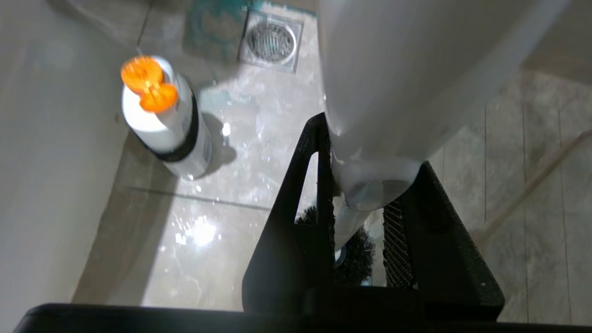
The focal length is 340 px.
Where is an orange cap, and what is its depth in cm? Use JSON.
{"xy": [142, 73], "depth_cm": 27.9}
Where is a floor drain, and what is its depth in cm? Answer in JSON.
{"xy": [269, 44], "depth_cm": 60.4}
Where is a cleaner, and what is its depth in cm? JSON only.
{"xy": [161, 108], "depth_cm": 26.6}
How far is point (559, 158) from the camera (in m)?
0.64
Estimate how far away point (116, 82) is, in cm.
47.0
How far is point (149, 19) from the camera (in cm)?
57.2
